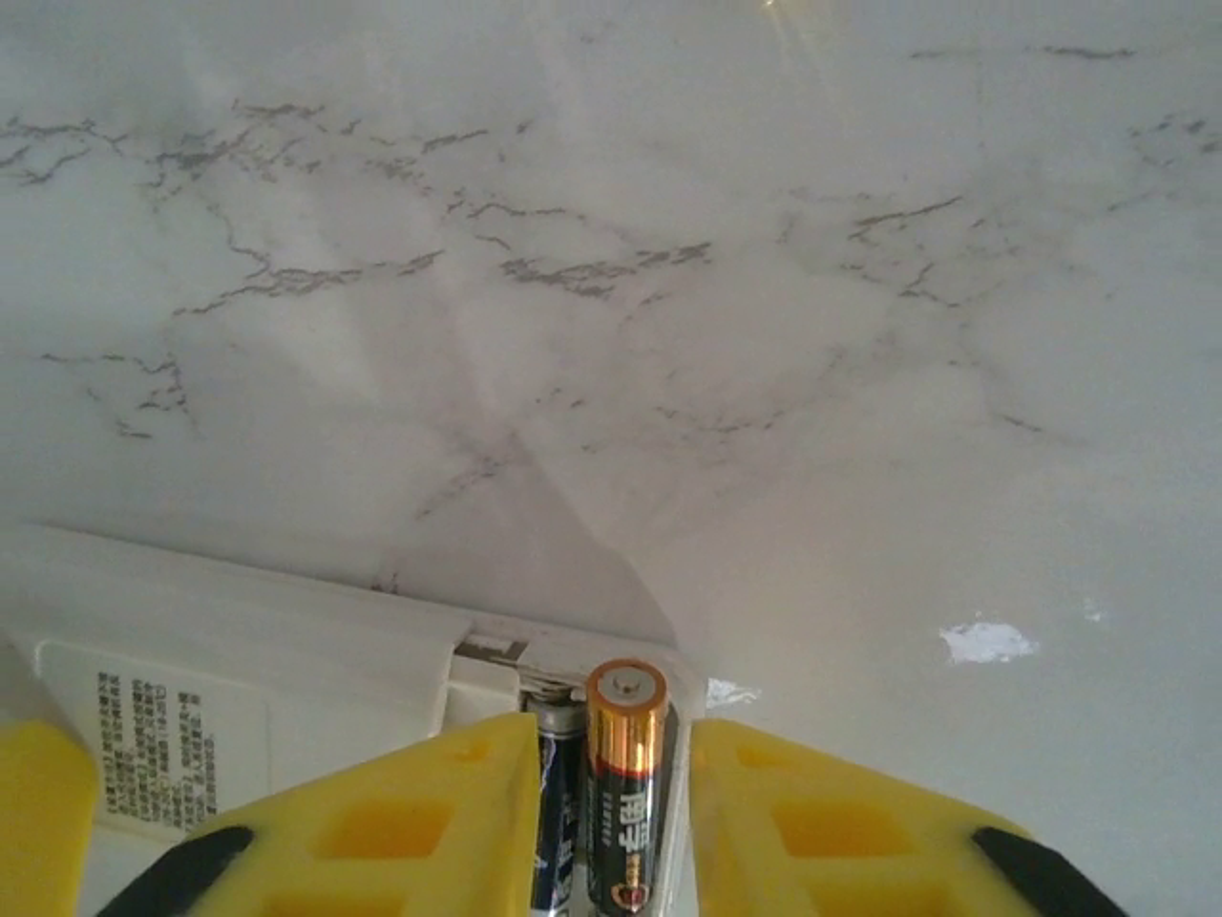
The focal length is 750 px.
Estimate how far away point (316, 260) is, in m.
0.115
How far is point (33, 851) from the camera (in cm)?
10.1
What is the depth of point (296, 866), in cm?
5.8
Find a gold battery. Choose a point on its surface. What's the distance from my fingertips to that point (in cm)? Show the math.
Where the fingertips would meet: at (615, 755), depth ~ 9.3 cm
Gold battery: at (625, 688), depth ~ 9.8 cm
Ahead = object depth - fingertip depth = 9.8 - 9.3 = 0.5 cm
Right of the fingertips ~ 0.1 cm
Down from the fingertips ~ -0.7 cm
Straight-line distance = sqrt(ahead**2 + right**2 + down**2) = sqrt(0.5**2 + 0.1**2 + (-0.7)**2) = 0.9 cm
